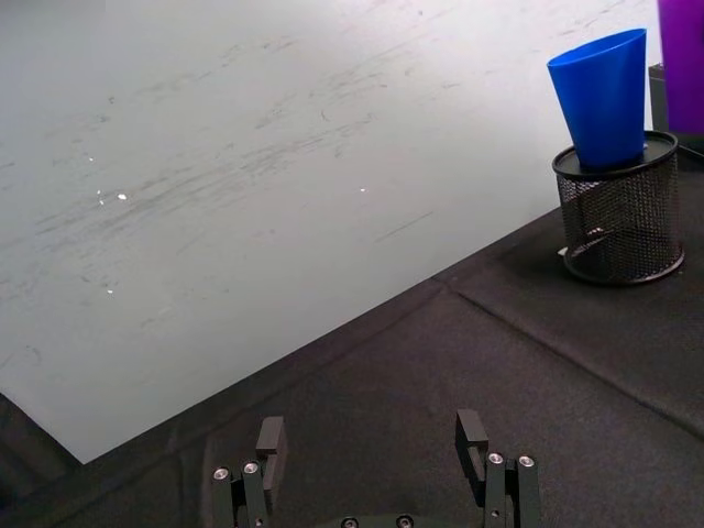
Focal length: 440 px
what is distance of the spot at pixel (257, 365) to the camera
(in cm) around 73.9 centimeters
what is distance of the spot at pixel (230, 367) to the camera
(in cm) around 72.6 centimeters
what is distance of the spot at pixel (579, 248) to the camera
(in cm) around 36.2 centimeters
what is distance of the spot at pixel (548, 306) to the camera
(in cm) around 35.5 centimeters
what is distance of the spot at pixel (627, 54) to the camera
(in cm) around 28.1 centimeters
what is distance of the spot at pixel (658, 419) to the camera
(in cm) around 23.9 centimeters
